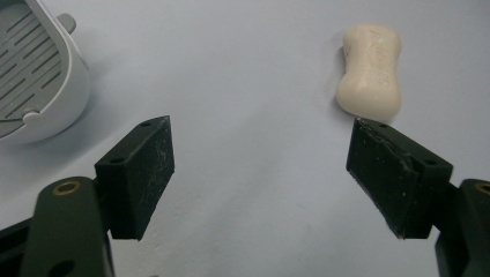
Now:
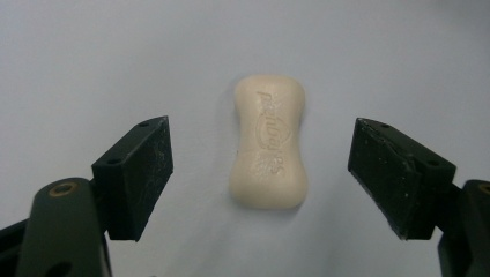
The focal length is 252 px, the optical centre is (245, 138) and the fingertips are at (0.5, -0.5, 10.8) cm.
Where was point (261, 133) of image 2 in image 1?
[372, 56]
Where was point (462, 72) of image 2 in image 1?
out of view
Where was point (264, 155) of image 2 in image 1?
[373, 70]
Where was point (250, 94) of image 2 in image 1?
[363, 30]
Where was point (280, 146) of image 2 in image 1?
[385, 67]
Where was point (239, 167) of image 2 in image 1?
[348, 81]
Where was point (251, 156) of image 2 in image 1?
[362, 70]
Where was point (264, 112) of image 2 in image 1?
[374, 44]
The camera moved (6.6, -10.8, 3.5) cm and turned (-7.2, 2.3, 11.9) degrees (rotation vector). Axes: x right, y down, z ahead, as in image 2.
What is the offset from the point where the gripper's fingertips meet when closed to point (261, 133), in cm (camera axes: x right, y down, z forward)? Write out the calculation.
In image 1: (372, 56)
Lens distortion: small
Corrected for the turn = (372, 56) rotated by (7.2, -2.3, -11.9) degrees = (343, -4)
Shift in y = -4 − 133 = -137 px
Pixels from centre = -4 − 138 = -142 px
Depth = (focal length × move down − pixels from centre × move ahead) ÷ shift = (252 × (-10.8) − (-142) × 3.5) ÷ (-137) = (-2721.6 − (-497)) ÷ (-137) = -2224.6 ÷ (-137) = 16.2 cm
Right of the camera = (x − centre x) × depth ÷ focal length = (261 − 245) × 16.2 ÷ 252 = 1.0 cm
Down from the camera = (y − centre y) × depth ÷ focal length = (133 − 138) × 16.2 ÷ 252 = -0.3 cm
From the fingertips = (right, down, depth) − fingertips = (1.0, -0.3, 16.2) − (0.5, -0.5, 10.8) = (0.5, 0.2, 5.4) cm
If I closed now, would that point be between the fingertips? no
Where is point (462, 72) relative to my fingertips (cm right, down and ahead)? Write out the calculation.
In image 1: out of view, so can't triangulate
Estimated depth ≈ 21.1 cm
Right of the camera ≈ 18.5 cm
Down from the camera ≈ -5.7 cm
From the fingertips = (right, down, depth) − fingertips = (18.5, -5.7, 21.1) − (0.5, -0.5, 10.8) = (18.0, -5.2, 10.3) cm
If I closed now, would that point be between the fingertips? no
